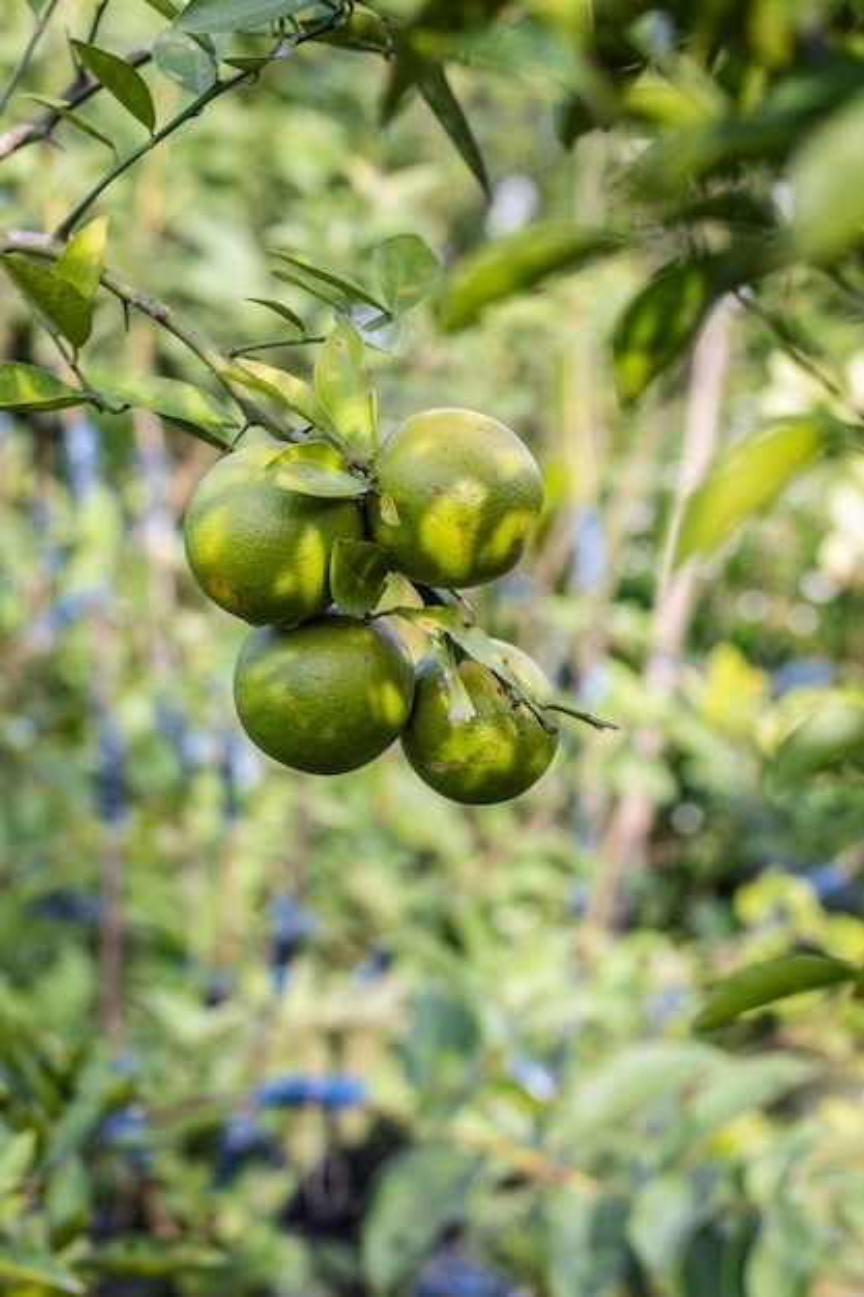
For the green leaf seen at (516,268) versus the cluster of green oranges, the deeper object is the cluster of green oranges.
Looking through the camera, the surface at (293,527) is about 31 inches away.
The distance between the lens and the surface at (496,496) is 31 inches.
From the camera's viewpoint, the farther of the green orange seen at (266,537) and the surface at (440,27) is the green orange seen at (266,537).
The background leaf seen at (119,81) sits 32 inches from the camera.
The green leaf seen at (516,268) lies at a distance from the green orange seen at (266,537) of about 7 inches.
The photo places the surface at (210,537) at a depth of 31 inches.
